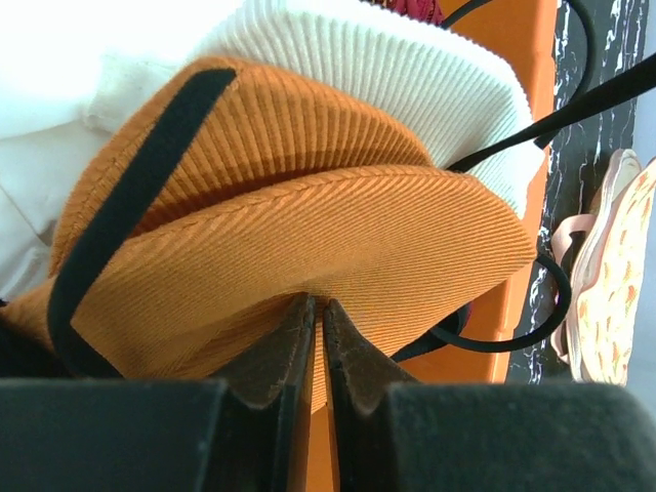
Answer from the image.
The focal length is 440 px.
**Tell me the gap between the fingertips and the orange fabric located at (x=309, y=205).**
6.7 cm

